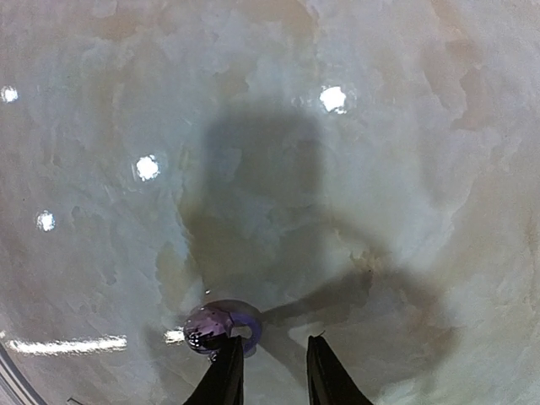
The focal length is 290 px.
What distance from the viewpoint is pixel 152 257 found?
101 mm

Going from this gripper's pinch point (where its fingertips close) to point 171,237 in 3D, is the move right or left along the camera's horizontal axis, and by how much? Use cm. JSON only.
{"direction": "left", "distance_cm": 3.7}

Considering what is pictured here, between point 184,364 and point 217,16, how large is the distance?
0.140 meters

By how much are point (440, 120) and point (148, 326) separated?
13.9 cm

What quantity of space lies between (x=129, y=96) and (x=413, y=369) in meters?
0.160

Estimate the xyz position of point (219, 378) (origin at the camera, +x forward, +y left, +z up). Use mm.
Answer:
(66, 14, -47)

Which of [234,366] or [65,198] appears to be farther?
[65,198]

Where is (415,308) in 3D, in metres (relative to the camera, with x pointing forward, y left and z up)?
(0.096, -0.055, -0.041)

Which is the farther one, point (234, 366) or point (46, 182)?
point (46, 182)

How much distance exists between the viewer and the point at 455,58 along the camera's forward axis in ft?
0.245

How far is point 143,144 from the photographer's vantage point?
91 millimetres

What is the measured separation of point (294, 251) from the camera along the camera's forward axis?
0.095 metres

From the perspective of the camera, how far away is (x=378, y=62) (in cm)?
7.8

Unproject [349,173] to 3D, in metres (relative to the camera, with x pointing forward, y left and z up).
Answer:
(0.087, -0.024, 0.009)

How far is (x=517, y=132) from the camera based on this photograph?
0.077 m

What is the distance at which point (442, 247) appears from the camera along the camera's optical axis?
3.53 inches

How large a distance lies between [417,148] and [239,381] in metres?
0.096

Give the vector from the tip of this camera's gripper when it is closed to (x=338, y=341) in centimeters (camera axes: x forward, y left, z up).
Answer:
(0.9, -2.5, -0.2)

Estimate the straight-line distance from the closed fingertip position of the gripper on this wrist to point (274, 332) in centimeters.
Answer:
1.0

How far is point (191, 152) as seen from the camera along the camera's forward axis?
0.296 feet

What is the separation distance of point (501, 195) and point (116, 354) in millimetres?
185

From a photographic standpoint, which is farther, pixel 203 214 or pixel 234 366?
pixel 203 214

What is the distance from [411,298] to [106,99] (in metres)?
0.134

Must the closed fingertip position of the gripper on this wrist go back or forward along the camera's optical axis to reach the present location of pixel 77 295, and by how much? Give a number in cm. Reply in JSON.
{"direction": "forward", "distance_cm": 1.7}

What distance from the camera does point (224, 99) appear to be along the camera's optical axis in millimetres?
86
